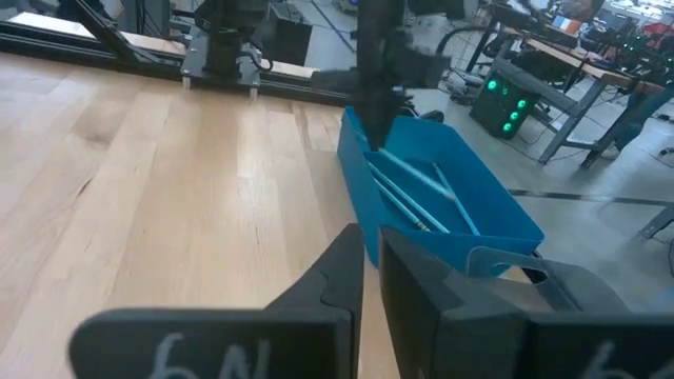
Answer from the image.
Prompt: Which of these two is further from the camera: the surface at (335, 60), the surface at (193, 204)?
Response: The surface at (335, 60)

Prompt: The surface at (637, 42) is how far from the surface at (460, 132), in cm? Say it as you would aloud.
Response: One hundred fifty-five centimetres

Prompt: Say the depth of the surface at (523, 156). In cm, please. Say it as you would aloud.
Response: Three hundred centimetres

Prompt: What is the depth value of the surface at (602, 190), in cm? Say it as you would aloud.
Response: Two hundred eighty-six centimetres

Prompt: Which is farther away in this picture, the surface at (637, 42) or the surface at (535, 132)?
Response: The surface at (535, 132)

Prompt: What is the depth value of the surface at (460, 132), in cm? Say it as you would aloud.
Response: Three hundred six centimetres

